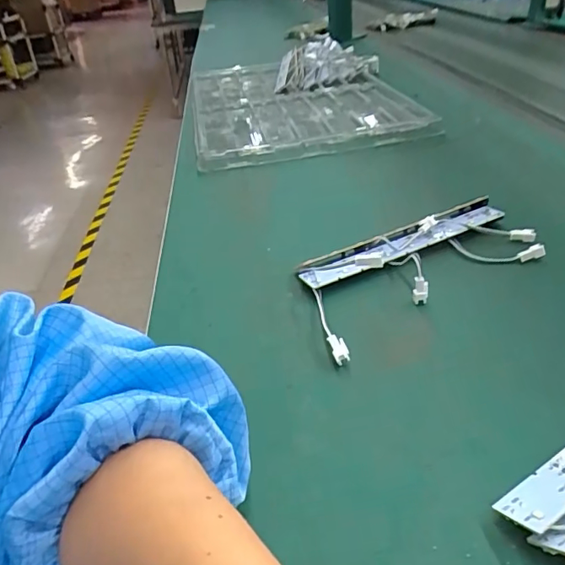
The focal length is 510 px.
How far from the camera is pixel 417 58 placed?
100.8cm

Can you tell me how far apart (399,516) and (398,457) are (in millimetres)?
36

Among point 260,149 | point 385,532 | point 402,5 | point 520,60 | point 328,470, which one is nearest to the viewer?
point 385,532

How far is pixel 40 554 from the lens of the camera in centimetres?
19.6

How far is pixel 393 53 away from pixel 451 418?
95.0 centimetres

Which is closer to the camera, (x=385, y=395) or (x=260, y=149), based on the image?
(x=385, y=395)

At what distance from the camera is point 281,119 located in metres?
0.772

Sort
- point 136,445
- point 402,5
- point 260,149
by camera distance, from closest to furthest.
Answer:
1. point 136,445
2. point 260,149
3. point 402,5

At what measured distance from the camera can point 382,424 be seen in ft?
0.958

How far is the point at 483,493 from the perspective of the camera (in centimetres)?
25.6

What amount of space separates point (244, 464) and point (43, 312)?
12.2 centimetres

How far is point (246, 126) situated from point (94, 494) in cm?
66.0

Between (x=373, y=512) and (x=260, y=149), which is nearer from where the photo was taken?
(x=373, y=512)

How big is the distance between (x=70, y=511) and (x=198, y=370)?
76mm

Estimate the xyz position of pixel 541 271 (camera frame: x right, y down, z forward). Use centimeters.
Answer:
(20.2, -0.9, 40.1)

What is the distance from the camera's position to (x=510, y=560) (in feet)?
0.727

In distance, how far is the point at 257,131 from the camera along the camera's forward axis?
741mm

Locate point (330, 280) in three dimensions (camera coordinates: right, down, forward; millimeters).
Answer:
(37, -2, 393)

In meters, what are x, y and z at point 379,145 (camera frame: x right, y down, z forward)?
(0.121, -0.171, 0.643)

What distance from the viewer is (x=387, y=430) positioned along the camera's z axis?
289 mm

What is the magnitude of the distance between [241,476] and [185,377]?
5.7 cm

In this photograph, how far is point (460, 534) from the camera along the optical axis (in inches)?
9.18

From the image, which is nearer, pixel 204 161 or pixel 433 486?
pixel 433 486
